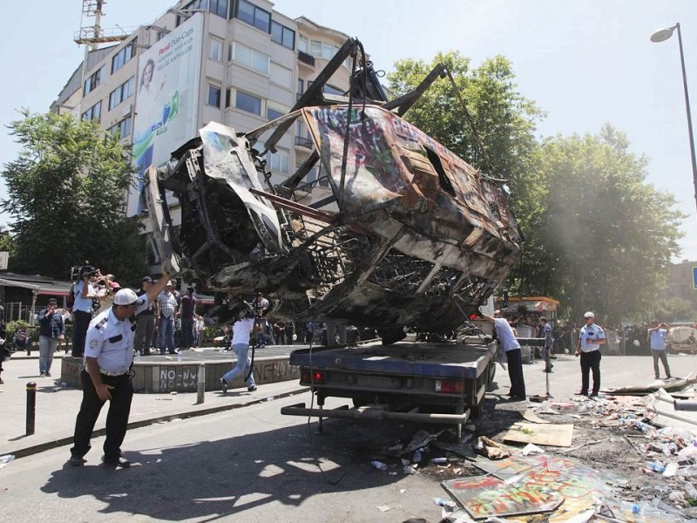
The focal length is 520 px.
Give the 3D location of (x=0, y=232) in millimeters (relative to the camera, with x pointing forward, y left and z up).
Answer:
(36000, 24260, 2034)

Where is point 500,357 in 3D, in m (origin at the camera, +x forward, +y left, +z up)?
(10.65, -3.13, -1.98)

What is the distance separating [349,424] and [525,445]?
2.33 meters

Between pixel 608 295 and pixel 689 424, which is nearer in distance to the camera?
pixel 689 424

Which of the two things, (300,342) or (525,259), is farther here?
(525,259)

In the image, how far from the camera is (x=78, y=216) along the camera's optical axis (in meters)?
28.7

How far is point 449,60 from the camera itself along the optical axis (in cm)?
2653

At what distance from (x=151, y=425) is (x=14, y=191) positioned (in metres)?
27.3

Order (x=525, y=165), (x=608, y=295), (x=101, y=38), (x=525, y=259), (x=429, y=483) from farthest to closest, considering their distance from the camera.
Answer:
(x=101, y=38)
(x=608, y=295)
(x=525, y=259)
(x=525, y=165)
(x=429, y=483)

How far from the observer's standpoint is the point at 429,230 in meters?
5.66

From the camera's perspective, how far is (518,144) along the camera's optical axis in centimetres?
2516

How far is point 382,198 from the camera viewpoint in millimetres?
5066

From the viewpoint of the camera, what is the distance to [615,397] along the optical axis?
9.32m

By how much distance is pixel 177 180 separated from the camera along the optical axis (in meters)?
6.04

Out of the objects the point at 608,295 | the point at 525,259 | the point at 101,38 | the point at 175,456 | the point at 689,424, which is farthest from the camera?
the point at 101,38

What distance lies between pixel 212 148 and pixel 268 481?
344 centimetres

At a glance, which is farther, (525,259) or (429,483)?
(525,259)

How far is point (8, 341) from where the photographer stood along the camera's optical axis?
18.2 meters

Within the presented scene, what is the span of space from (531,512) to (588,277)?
36.3 m

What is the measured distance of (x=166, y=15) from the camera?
36.5 meters

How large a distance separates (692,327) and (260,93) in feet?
100

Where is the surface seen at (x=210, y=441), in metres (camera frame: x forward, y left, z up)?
(6.25, 1.67, -2.18)

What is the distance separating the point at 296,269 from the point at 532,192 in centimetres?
2400
